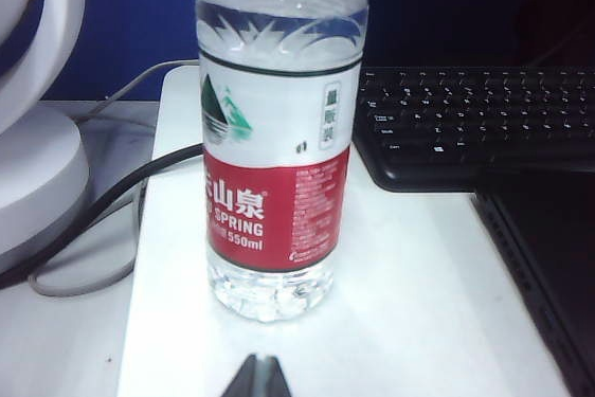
The laptop at [586, 284] within 10 cm of the fingers' ends?
Answer: no
Is the white rounded stand at [14, 179] less than 48 cm away from the gripper tips or not?
Answer: yes
